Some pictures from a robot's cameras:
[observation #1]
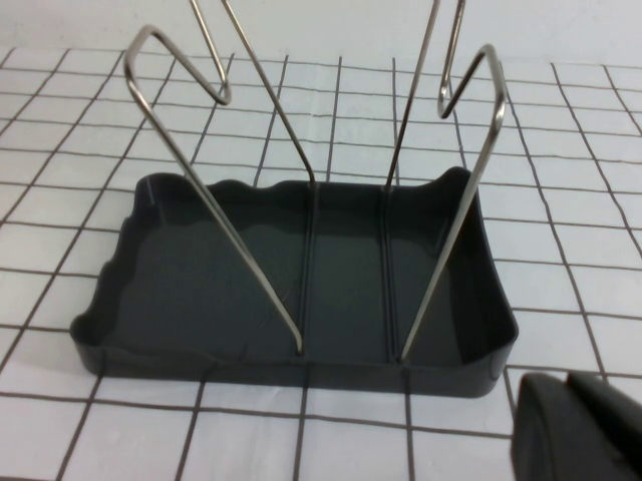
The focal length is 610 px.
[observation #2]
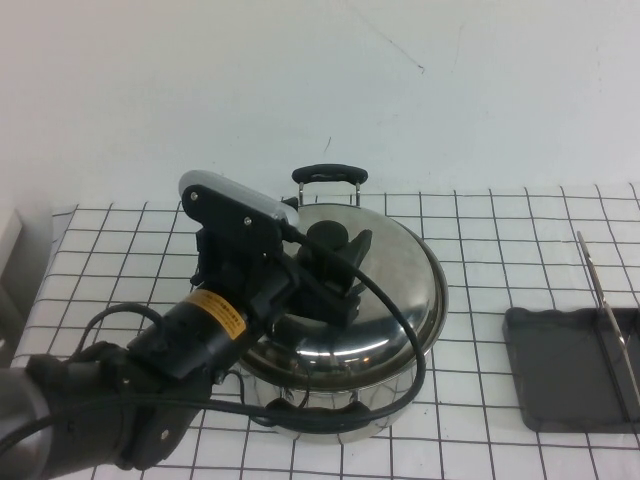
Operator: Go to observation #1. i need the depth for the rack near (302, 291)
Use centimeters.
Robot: 35.1 cm.
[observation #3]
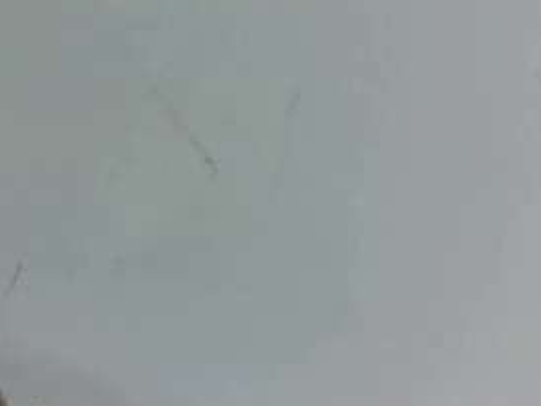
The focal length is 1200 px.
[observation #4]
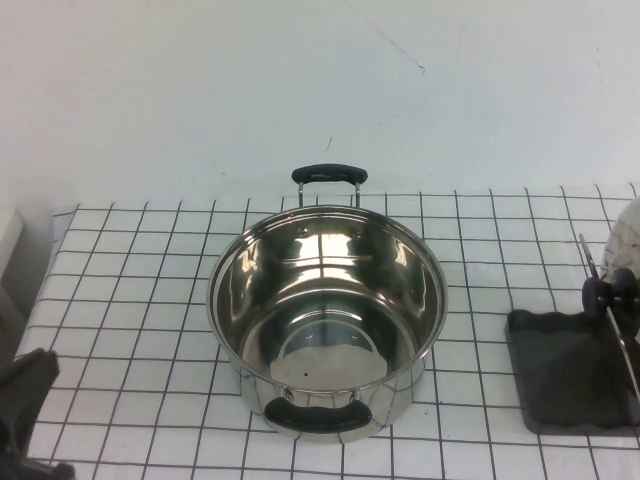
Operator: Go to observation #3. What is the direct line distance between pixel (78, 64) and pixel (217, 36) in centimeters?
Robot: 8.1 cm.
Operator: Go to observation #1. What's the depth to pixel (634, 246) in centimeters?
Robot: 40.3 cm.
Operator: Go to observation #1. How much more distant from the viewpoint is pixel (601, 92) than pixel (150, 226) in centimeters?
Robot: 17.7 cm.
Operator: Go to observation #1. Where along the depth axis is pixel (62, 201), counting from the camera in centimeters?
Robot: 40.0 cm.
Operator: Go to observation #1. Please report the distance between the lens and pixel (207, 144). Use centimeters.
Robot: 45.9 cm.
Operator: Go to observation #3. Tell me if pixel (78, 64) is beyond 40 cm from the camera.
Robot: Yep.
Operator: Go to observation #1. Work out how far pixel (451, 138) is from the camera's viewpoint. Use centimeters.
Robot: 48.7 cm.
